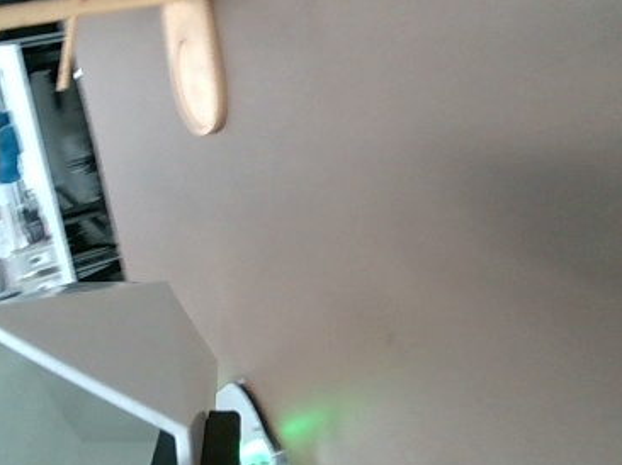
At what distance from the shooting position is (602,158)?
0.39 meters

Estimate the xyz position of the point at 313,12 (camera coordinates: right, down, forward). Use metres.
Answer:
(0.002, -0.201, 0.594)

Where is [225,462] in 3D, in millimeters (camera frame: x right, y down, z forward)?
(-18, 47, 134)

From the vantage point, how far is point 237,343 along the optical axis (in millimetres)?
1058

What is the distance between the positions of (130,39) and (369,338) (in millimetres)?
700

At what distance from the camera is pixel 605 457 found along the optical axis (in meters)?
0.46

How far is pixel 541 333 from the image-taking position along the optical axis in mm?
474

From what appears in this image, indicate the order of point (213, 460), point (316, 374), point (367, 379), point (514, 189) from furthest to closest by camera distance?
point (316, 374), point (367, 379), point (514, 189), point (213, 460)

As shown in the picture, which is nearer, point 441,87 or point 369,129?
point 441,87

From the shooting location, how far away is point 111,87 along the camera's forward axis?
4.224ft

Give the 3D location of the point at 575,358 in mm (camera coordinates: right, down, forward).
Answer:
(173, 83, 454)

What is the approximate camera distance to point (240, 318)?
3.298 ft

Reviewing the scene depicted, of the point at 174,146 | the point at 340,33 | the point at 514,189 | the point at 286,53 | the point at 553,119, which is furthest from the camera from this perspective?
the point at 174,146

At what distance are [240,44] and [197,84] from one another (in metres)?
0.14

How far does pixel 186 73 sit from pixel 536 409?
61.2 cm

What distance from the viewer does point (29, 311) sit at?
0.15 metres

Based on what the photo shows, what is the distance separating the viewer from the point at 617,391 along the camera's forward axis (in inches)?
17.05

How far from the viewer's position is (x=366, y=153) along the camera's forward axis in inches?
23.29

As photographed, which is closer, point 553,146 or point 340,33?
point 553,146

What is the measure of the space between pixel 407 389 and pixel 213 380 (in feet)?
1.65

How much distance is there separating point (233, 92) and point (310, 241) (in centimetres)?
21.3

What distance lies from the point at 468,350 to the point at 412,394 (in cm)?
11.6

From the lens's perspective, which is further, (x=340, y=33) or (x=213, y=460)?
(x=340, y=33)
